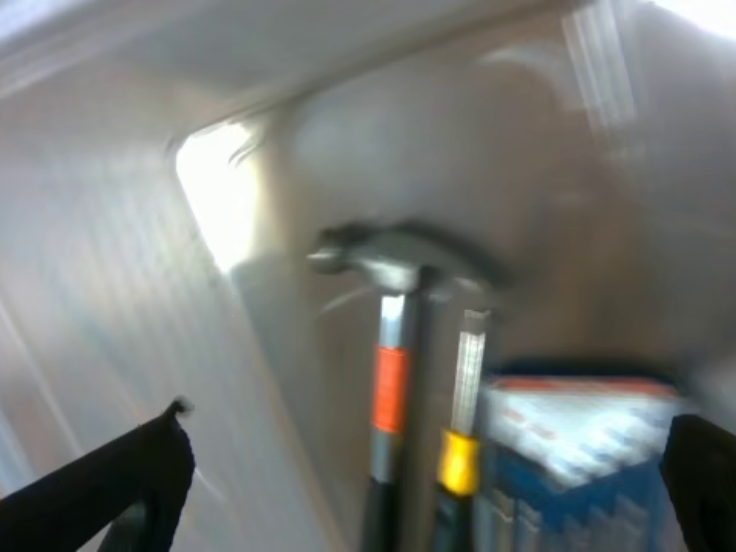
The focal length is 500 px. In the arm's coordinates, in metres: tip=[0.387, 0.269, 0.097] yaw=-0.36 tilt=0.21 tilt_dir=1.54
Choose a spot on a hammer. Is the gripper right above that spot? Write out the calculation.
Hammer: pixel (413, 258)
Spot straight below the gripper: (443, 301)
Gap right in the picture ≈ -0.012 m
Gap up in the picture ≈ 0.017 m
Picture right, in the arm's axes = (cos(yaw), sin(yaw)) = (cos(-0.36), sin(-0.36)) = (0.936, -0.352)
Picture up, in the arm's axes = (-sin(yaw), cos(yaw)) = (0.352, 0.936)
Move = gap right * picture right + gap up * picture up = -0.012 * (0.936, -0.352) + 0.017 * (0.352, 0.936) = (-0.005, 0.020) m
Target = tip + move = (0.387, 0.269) + (-0.005, 0.020) = (0.382, 0.289) m
Length of the move = sqrt((-0.005)^2 + 0.020^2) = 0.021 m
Lined up (within 0.02 m)? 0.021 >= 0.02, so no
